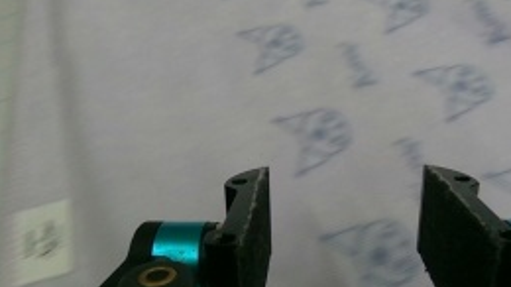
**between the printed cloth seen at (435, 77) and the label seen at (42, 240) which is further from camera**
the printed cloth

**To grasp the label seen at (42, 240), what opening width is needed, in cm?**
~2.2 centimetres

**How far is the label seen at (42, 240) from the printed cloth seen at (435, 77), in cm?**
~16.6 centimetres

